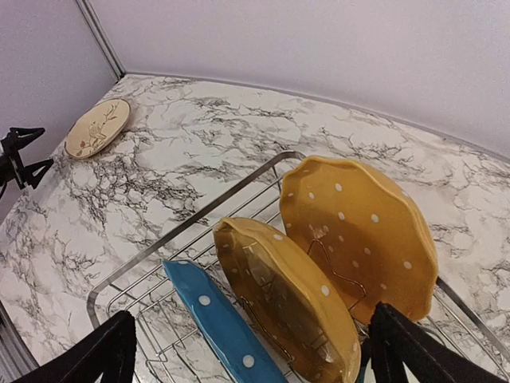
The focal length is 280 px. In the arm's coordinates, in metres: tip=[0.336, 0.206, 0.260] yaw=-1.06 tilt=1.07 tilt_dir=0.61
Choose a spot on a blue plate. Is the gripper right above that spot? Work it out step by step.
Blue plate: at (227, 333)
Going straight down, the gripper lands at: (283, 347)
Gap right in the image ≈ -0.024 m
Gap up in the image ≈ 0.004 m
Image right, in the arm's axes = (cos(yaw), sin(yaw)) = (cos(-1.06), sin(-1.06)) = (0.489, -0.872)
Image up, in the arm's axes = (-sin(yaw), cos(yaw)) = (0.872, 0.489)
Move = gap right × image right + gap up × image up = -0.024 × (0.489, -0.872) + 0.004 × (0.872, 0.489) = (-0.008, 0.023) m
Target = tip + move = (0.336, 0.206) + (-0.008, 0.023) = (0.328, 0.229) m
Length of the move = √((-0.008)² + 0.023²) = 0.024 m
Lined up (within 0.02 m)? 0.024 ≥ 0.02, so no
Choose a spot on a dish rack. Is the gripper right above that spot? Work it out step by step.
Dish rack: at (174, 354)
Going straight down, the gripper lands at: (283, 347)
Gap right in the image ≈ -0.146 m
Gap up in the image ≈ -0.011 m
Image right, in the arm's axes = (cos(yaw), sin(yaw)) = (cos(-1.06), sin(-1.06)) = (0.489, -0.872)
Image up, in the arm's axes = (-sin(yaw), cos(yaw)) = (0.872, 0.489)
Move = gap right × image right + gap up × image up = -0.146 × (0.489, -0.872) + (-0.011) × (0.872, 0.489) = (-0.081, 0.122) m
Target = tip + move = (0.336, 0.206) + (-0.081, 0.122) = (0.255, 0.328) m
Length of the move = √((-0.081)² + 0.122²) = 0.146 m
Lined up (within 0.02 m)? 0.146 ≥ 0.02, so no
